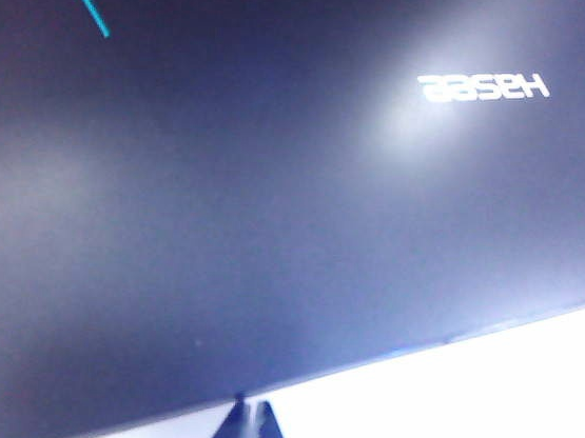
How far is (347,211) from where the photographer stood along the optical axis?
123 millimetres

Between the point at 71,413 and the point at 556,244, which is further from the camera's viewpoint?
the point at 556,244

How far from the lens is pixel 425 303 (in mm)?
116

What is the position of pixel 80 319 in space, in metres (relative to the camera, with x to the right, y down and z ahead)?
(-0.042, 0.020, 0.097)

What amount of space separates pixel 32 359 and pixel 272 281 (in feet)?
0.16

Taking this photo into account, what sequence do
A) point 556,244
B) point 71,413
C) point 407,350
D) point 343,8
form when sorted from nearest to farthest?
point 71,413 < point 407,350 < point 556,244 < point 343,8

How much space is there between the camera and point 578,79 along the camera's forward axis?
0.17 m

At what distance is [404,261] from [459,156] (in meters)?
0.04

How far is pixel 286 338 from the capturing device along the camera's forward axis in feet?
0.34

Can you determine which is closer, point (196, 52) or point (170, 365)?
point (170, 365)

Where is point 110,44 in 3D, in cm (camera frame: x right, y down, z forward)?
(-4.9, -4.7, 13.0)

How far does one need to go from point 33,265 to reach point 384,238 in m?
0.08

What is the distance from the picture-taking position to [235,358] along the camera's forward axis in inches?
3.94

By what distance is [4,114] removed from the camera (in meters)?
0.11

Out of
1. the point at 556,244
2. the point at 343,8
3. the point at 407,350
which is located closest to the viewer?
the point at 407,350

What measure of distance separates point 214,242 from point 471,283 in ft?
0.21

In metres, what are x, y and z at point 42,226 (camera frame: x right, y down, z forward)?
(-0.053, 0.002, 0.104)

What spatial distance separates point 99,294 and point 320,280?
0.158 feet

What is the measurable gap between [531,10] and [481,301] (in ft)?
0.42

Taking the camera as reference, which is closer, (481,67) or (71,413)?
(71,413)

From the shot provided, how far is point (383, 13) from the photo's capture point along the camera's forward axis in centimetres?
16.2

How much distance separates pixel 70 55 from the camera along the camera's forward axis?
12.6 cm

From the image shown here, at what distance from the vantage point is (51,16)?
13.0 centimetres
